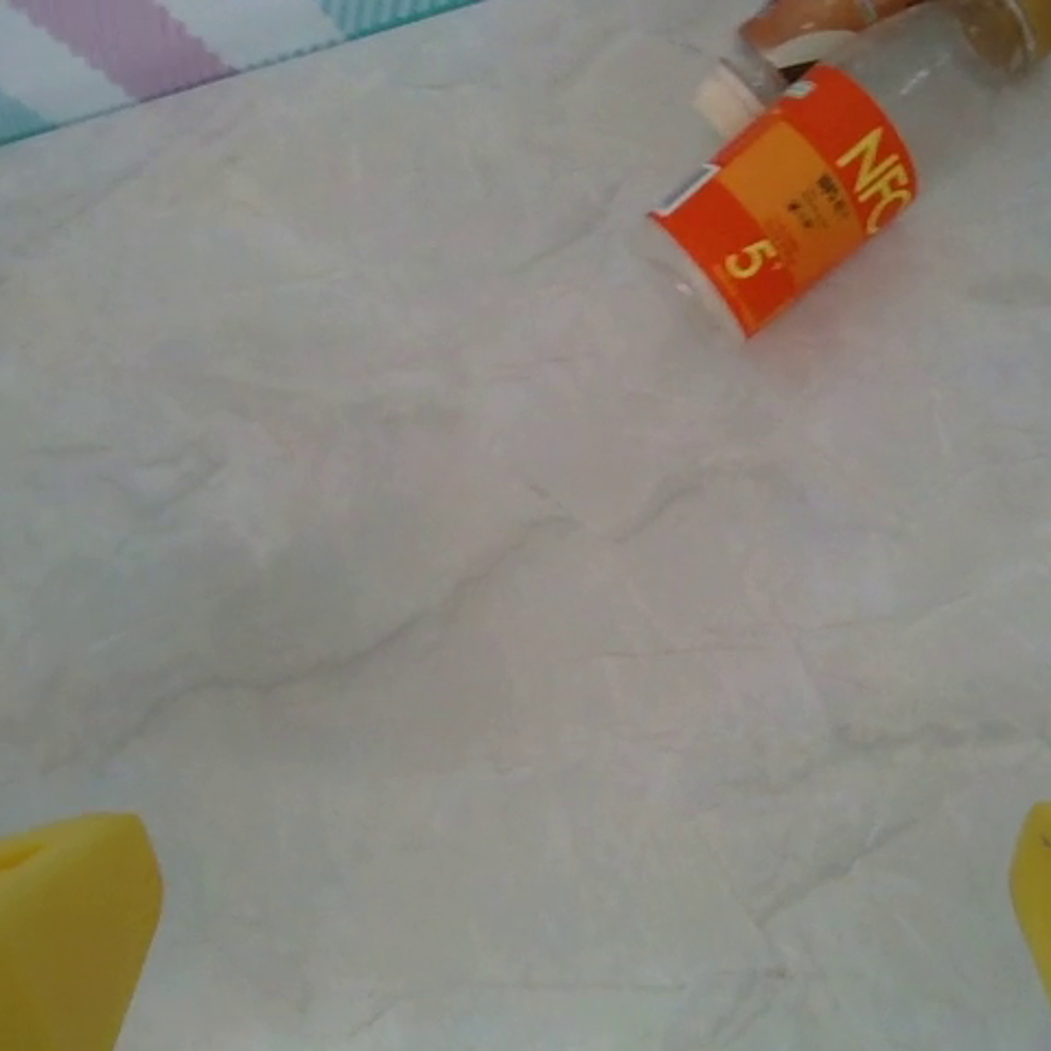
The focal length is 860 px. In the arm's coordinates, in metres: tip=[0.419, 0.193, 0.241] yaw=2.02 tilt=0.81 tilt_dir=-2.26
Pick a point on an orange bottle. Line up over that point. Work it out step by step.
Orange bottle: at (787, 202)
Spot straight below the gripper: (848, 783)
Error right in the image ≈ 0.005 m (as if seen from straight overhead; perspective puts the point's pixel left of the landing spot)
Error up in the image ≈ 0.183 m
Image right, in the arm's axes = (cos(yaw), sin(yaw)) = (cos(2.02), sin(2.02)) = (-0.434, 0.901)
Image up, in the arm's axes = (-sin(yaw), cos(yaw)) = (-0.901, -0.434)
Move = error right · image right + error up · image up = 0.005 · (-0.434, 0.901) + 0.183 · (-0.901, -0.434) = (-0.167, -0.075) m
Target = tip + move = (0.419, 0.193) + (-0.167, -0.075) = (0.252, 0.118) m
Distance to move = √((-0.167)² + (-0.075)²) = 0.183 m
Lined up before moving (within 0.02 m)? 0.183 ≥ 0.02, so no
